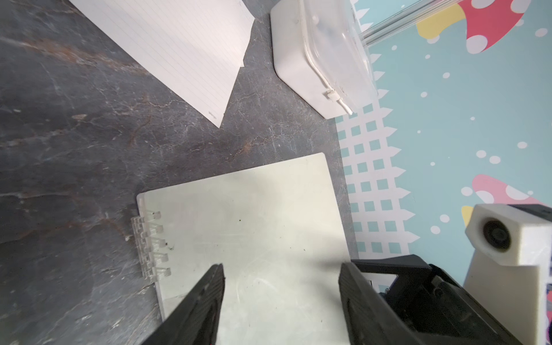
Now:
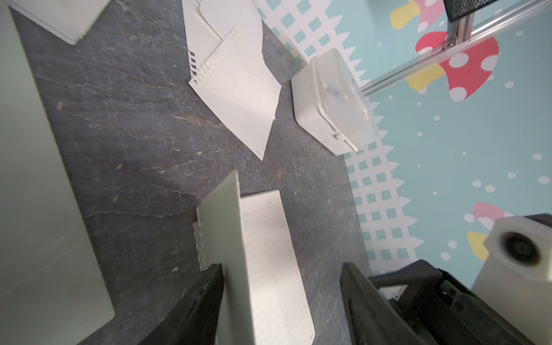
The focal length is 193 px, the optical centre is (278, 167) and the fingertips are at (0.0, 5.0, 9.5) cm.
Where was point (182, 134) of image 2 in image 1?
[30, 79]
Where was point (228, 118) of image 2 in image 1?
[153, 55]
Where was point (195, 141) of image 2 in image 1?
[67, 95]
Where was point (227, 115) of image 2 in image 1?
[149, 50]
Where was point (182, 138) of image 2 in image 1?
[29, 86]
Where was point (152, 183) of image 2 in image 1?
out of view
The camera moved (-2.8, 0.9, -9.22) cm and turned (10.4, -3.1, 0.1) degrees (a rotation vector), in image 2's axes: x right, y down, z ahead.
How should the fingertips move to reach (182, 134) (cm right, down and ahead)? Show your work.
Match in image 1: (30, 79)
Lens distortion: small
Corrected for the turn = (30, 79) rotated by (-10.4, 3.1, -0.1) degrees = (69, 123)
Shift in x = 69 - 182 = -113 px
Pixels from centre = 69 - 278 = -209 px
Depth = (focal length * move right - pixels from centre * move ahead) / shift = (193 * (-2.8) - (-209) * (-9.22)) / (-113) = (-540.4 - 1926.98) / (-113) = -2467.38 / (-113) = 21.8 cm
Right of the camera ≈ -10.9 cm
Down from the camera ≈ -3.5 cm
From the fingertips = (right, down, depth) - fingertips = (-10.9, -3.5, 21.8) - (0.0, 5.0, 9.5) = (-10.9, -8.5, 12.3) cm
Between the fingers? no
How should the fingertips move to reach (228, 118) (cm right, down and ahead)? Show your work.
Match in image 1: (153, 55)
Lens distortion: small
Corrected for the turn = (153, 55) rotated by (-10.4, 3.1, -0.1) degrees = (176, 101)
Shift in x = 176 - 228 = -52 px
Pixels from centre = 176 - 278 = -102 px
Depth = (focal length * move right - pixels from centre * move ahead) / shift = (193 * (-2.8) - (-102) * (-9.22)) / (-52) = (-540.4 - 940.44) / (-52) = -1480.84 / (-52) = 28.5 cm
Right of the camera ≈ -7.3 cm
Down from the camera ≈ -6.9 cm
From the fingertips = (right, down, depth) - fingertips = (-7.3, -6.9, 28.5) - (0.0, 5.0, 9.5) = (-7.3, -11.9, 19.0) cm
Between the fingers? no
